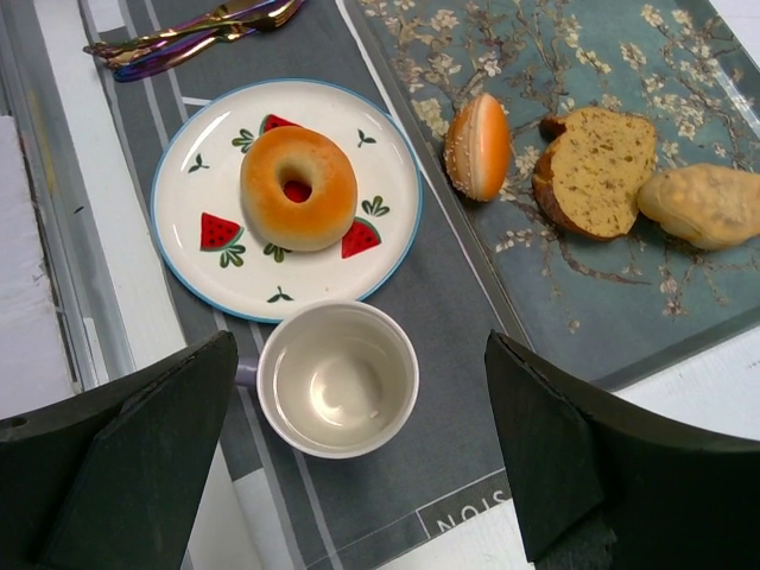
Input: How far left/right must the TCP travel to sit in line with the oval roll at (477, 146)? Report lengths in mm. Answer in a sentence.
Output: The off-center distance of the oval roll at (477, 146) from the gripper centerline is 75 millimeters to the right.
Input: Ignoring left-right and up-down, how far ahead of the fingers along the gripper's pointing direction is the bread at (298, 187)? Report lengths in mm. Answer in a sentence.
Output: Moving straight along its axis, the tool tip reaches the level of the bread at (298, 187) after 198 millimeters.
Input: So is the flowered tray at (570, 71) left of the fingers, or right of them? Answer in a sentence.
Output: In this image, the flowered tray at (570, 71) sits on the gripper's right.
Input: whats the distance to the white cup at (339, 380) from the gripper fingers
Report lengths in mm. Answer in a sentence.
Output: The straight-line distance between the gripper tips and the white cup at (339, 380) is 182 millimeters.
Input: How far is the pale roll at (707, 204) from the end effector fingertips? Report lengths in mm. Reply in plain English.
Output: Straight-line range from the fingertips to the pale roll at (707, 204): 311 millimeters.
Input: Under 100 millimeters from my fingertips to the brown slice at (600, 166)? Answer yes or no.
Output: No
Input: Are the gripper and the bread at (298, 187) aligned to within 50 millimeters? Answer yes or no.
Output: No
